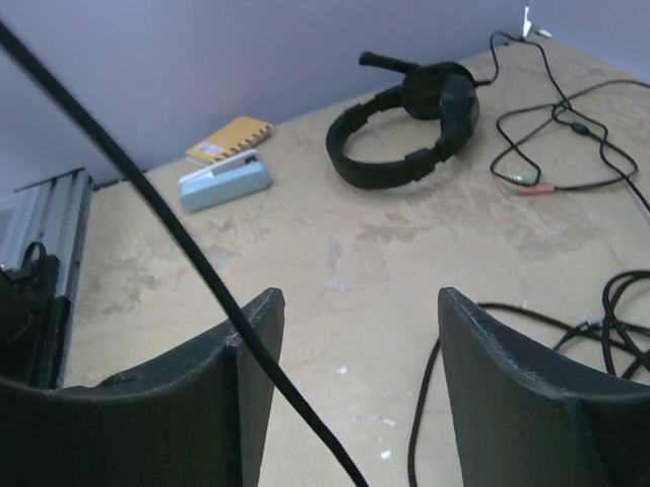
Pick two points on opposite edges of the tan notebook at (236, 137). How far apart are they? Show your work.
Actual size ≈ 10.7 cm
Edges: (198, 162), (263, 121)
Size in the image = √((263 - 198)² + (162 - 121)²) = 77 px
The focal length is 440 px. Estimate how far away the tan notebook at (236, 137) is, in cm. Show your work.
Distance from the camera = focal length × actual size / size in the image = 440 × 10.7 / 77 = 61.1 cm
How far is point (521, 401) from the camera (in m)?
0.07
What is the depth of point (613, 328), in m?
0.32
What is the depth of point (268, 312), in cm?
12.4
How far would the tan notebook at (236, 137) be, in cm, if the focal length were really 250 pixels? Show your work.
Distance from the camera = focal length × actual size / size in the image = 250 × 10.7 / 77 = 34.7 cm
